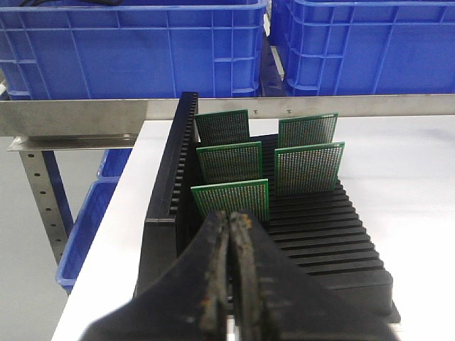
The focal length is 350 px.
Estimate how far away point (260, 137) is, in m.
0.471
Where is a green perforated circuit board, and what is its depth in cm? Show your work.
Position in the image: (308, 131)
Edges: (278, 134), (335, 127)
Span in pixels = √((335 - 278)² + (134 - 127)²) = 57 px
Physical span ≈ 6.2 cm
Distance = focal length × physical span / span in pixels = 350 × 6.2 / 57 = 38.1 cm
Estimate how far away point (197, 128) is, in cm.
39.4
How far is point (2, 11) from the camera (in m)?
0.476
